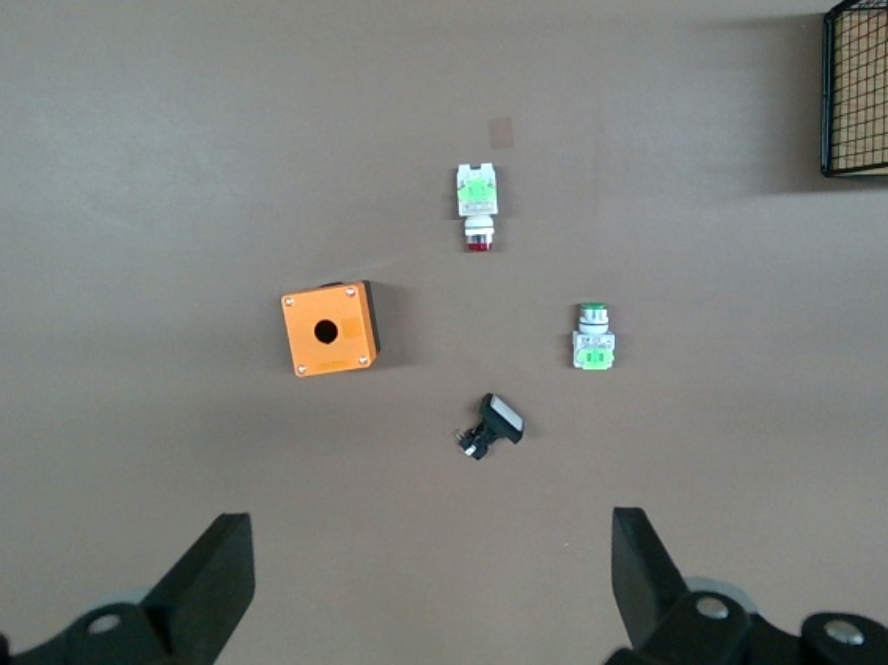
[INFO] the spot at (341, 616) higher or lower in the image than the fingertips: lower
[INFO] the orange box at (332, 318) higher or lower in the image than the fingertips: higher
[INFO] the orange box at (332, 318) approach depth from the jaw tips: 39.8cm
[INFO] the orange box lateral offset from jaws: 12.1cm to the left
